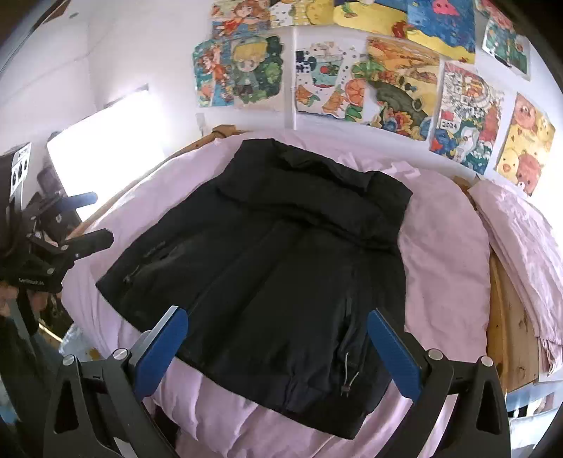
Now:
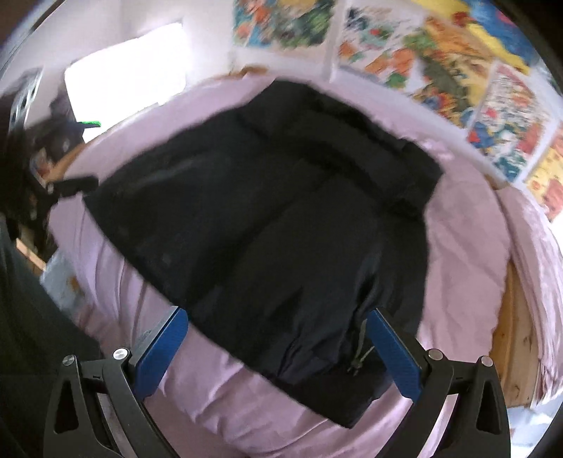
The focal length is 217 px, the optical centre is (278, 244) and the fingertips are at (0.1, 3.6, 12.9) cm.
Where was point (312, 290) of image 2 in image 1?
[297, 340]
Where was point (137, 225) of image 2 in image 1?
[151, 308]
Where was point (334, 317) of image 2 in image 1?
[318, 358]
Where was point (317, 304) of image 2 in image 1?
[303, 350]
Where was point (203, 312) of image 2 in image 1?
[218, 369]
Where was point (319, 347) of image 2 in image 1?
[313, 381]
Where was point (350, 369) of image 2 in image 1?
[342, 393]
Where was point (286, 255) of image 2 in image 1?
[274, 316]
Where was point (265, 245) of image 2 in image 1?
[257, 310]
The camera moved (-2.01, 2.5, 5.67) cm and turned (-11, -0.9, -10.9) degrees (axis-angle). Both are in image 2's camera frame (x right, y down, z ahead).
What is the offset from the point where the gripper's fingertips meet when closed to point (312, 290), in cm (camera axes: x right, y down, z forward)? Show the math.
Match in image 1: (297, 340)
Lens distortion: small
Corrected for the turn = (297, 340) rotated by (11, 0.9, 10.9) degrees = (286, 296)
Parallax in x = 286 - 312 = -26 px
Pixels from centre = 286 - 278 = 8 px
Depth = (focal length * move right - pixels from centre * move ahead) / parallax = (217 * (-2.01) - 8 * 5.67) / (-26) = (-436.17 - 45.36) / (-26) = -481.53 / (-26) = 18.5 cm
Right of the camera ~ 3.0 cm
Down from the camera ~ 4.1 cm
From the fingertips = (right, down, depth) - fingertips = (3.0, 4.1, 18.5) - (0.1, 3.6, 12.9) = (2.9, 0.5, 5.6) cm
Between the fingers? no
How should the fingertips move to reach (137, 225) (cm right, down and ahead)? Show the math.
Match in image 1: (151, 308)
Lens distortion: too large to triangulate
Estimated depth ~ 21.0 cm
Right of the camera ~ -16.2 cm
Down from the camera ~ -2.1 cm
From the fingertips = (right, down, depth) - fingertips = (-16.2, -2.1, 21.0) - (0.1, 3.6, 12.9) = (-16.3, -5.7, 8.1) cm
Between the fingers? no
